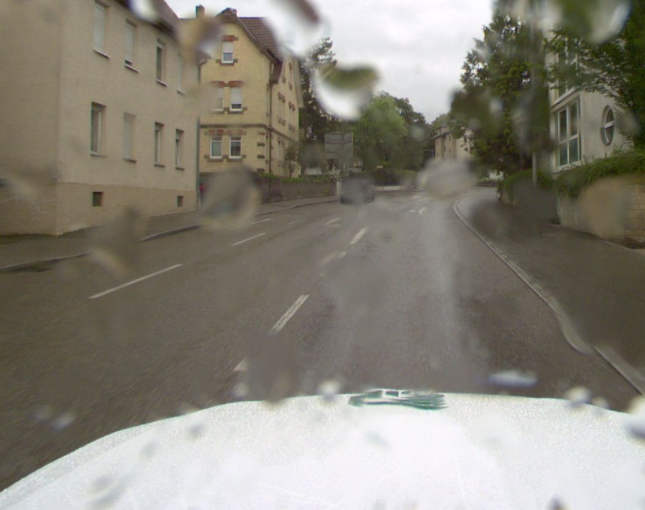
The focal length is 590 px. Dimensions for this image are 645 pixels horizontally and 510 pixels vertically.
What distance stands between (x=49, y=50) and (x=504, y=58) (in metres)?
18.9

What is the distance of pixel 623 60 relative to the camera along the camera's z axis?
12.9 m

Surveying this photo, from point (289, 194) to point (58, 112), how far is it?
73.0 feet

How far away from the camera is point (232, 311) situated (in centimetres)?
721

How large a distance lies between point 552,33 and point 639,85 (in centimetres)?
259

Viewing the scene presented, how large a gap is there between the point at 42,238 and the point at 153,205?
19.3 ft

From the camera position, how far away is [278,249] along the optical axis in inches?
515

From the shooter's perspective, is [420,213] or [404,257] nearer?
[404,257]

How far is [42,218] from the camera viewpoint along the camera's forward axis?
52.8ft

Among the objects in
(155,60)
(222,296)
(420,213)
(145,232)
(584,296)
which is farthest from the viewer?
(420,213)

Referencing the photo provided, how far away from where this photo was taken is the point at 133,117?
2013 centimetres

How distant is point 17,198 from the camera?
1613 cm

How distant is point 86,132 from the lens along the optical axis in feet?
56.5

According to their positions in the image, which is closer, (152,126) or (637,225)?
(637,225)

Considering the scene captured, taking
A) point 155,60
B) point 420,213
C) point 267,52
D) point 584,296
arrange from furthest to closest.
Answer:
point 267,52 > point 420,213 > point 155,60 > point 584,296

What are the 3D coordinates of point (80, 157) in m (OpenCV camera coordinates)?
(-6.58, -2.74, 17.01)

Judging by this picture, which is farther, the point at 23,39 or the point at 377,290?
the point at 23,39

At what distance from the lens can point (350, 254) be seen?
1177 centimetres

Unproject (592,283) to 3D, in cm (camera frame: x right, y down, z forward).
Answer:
(362, 37, 763)

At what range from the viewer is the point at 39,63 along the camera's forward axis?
1583 cm

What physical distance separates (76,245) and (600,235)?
38.4 feet

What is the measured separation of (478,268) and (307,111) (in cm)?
4757

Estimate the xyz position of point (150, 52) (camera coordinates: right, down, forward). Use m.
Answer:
(-5.95, -7.08, 20.80)
